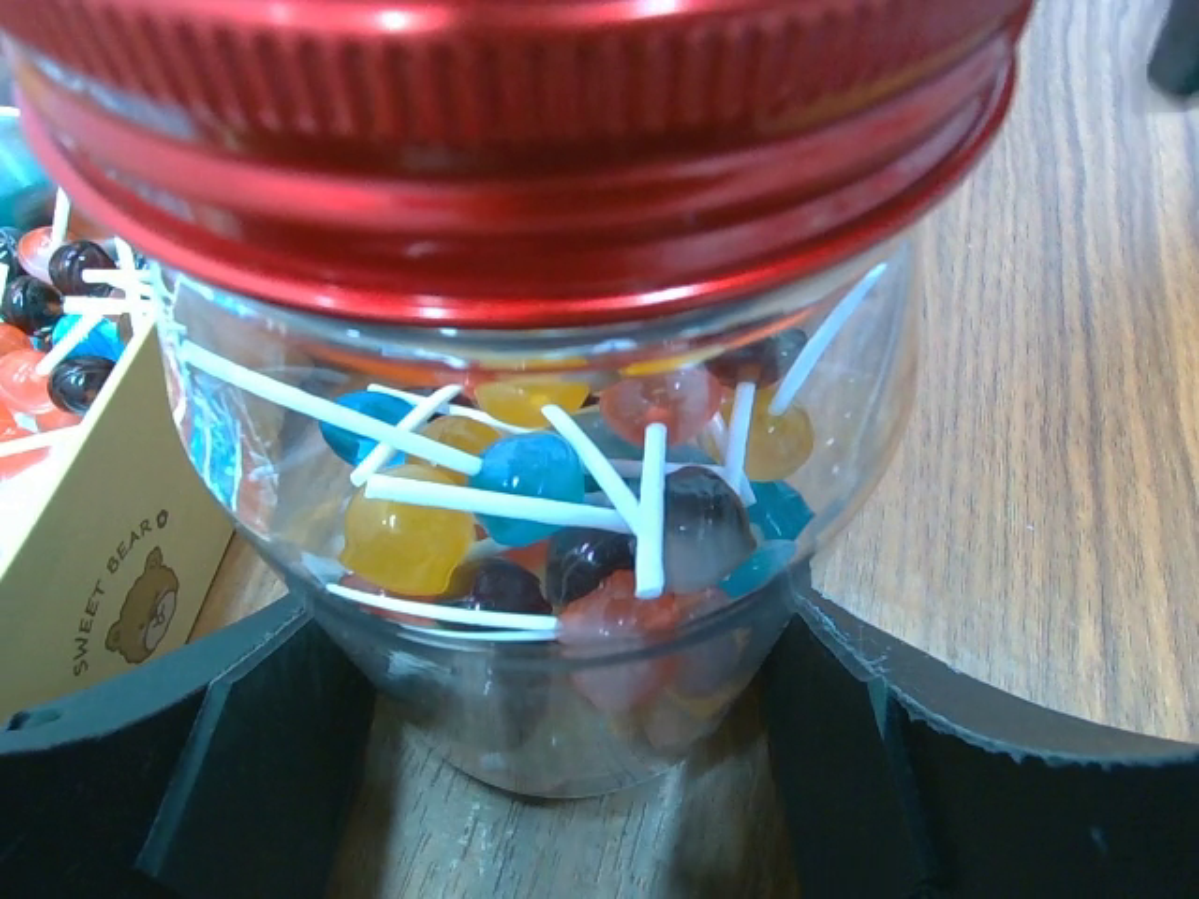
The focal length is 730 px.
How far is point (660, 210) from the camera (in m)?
0.048
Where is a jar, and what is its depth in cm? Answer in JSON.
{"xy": [538, 351], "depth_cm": 5.5}
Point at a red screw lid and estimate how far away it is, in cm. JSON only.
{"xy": [493, 163], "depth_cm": 4.4}
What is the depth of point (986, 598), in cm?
15.6
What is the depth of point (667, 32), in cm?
4.0
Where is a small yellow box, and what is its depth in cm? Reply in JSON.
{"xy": [105, 575], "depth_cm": 11.9}
